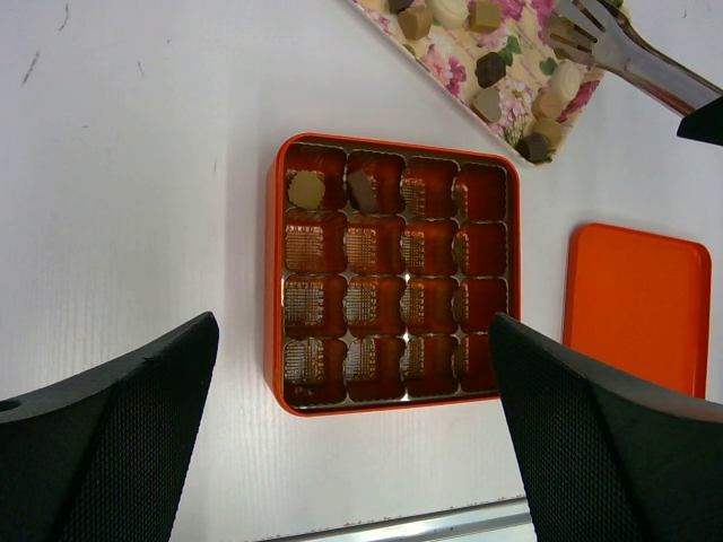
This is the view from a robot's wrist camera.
From the camera's view, to sweep the orange lid away from the gripper, do you sweep to the right? Format: JSON
=> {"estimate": "yes"}
Suppose the left side of the image were blacked out. Would the orange lid be hidden? Format: JSON
=> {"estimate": "no"}
